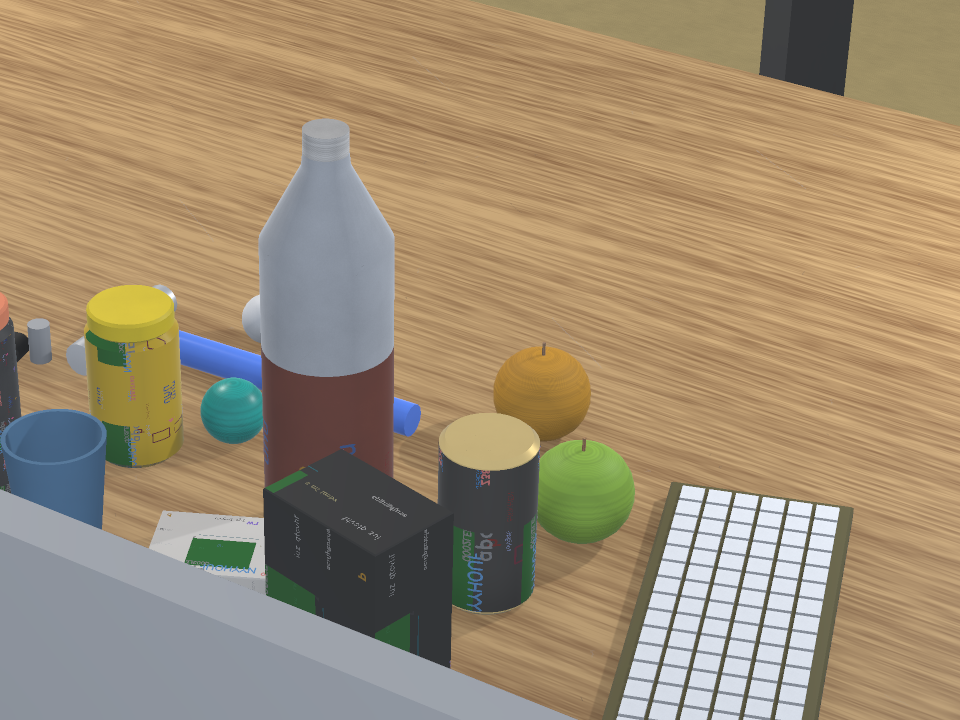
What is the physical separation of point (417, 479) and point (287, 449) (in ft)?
0.547

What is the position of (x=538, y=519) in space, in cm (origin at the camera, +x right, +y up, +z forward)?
(4.0, -11.0, 168.0)

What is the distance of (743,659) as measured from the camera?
1562 mm

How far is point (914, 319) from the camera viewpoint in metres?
1.979

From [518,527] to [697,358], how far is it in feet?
1.232

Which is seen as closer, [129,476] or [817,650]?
[817,650]

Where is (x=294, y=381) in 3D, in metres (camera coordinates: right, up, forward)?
(-0.121, -0.014, 1.587)

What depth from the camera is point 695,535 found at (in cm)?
168.2

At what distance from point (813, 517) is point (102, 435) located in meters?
0.495

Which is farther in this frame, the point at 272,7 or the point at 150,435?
the point at 272,7

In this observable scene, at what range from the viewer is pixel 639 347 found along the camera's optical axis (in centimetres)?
193.0

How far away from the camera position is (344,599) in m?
1.428

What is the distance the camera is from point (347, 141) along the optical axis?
1.537m

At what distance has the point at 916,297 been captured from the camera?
2010 millimetres

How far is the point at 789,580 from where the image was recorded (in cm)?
163.4

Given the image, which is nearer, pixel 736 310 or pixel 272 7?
pixel 736 310

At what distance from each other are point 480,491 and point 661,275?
0.513 meters

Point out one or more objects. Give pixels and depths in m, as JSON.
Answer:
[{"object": "jar", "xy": [135, 374], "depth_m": 1.717}, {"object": "cap", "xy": [39, 341], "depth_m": 1.875}]
